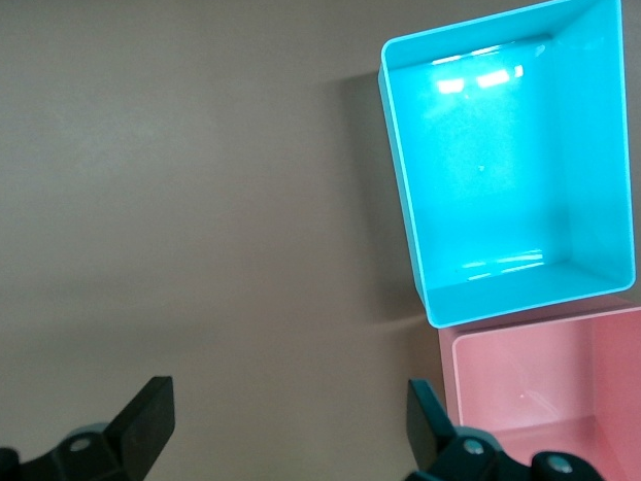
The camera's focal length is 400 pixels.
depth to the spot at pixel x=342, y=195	528 mm.
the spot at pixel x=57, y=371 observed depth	575 mm.
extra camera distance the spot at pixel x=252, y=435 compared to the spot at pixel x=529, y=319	120 mm.
